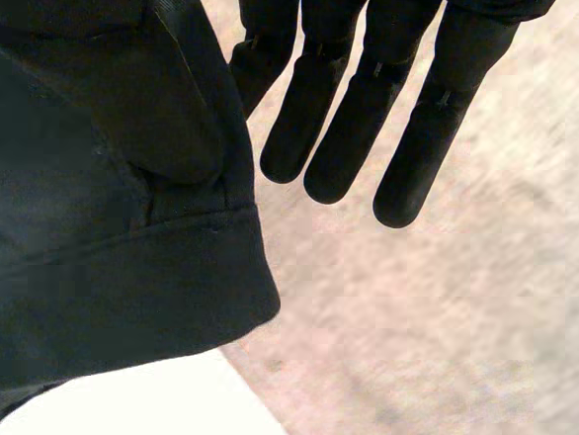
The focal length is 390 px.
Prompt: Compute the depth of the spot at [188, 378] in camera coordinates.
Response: About 601 millimeters.

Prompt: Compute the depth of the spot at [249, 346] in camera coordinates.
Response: About 709 millimeters.

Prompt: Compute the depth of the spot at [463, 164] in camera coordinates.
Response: About 628 millimeters.

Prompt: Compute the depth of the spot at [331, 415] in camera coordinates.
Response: About 649 millimeters.

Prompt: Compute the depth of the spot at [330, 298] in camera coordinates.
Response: About 671 millimeters.

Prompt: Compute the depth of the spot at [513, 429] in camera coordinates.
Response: About 569 millimeters.

